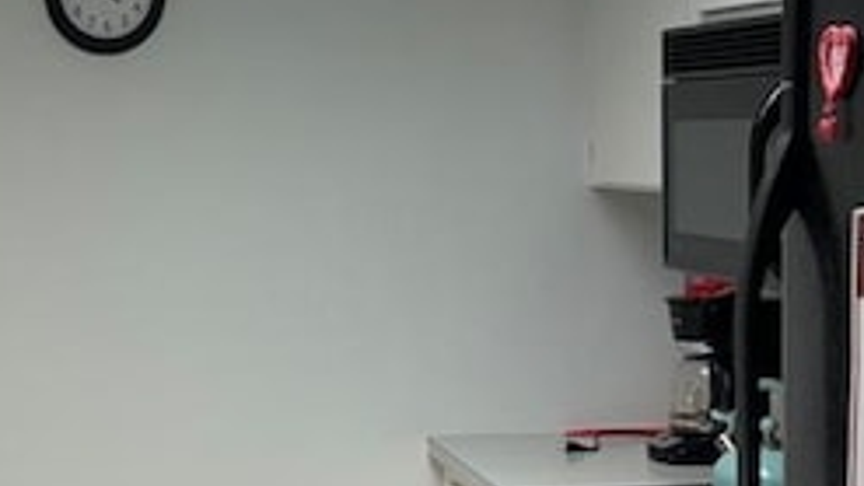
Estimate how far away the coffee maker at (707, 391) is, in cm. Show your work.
Endpoints: (710, 277), (684, 468)
Physical size ≈ 37.5 cm
Apparent size = √((710 - 684)² + (468 - 277)²) = 193 px
Focal length ≈ 1960 px
Distance = focal length × physical size / apparent size = 1960 × 37.5 / 193 = 380.8 cm
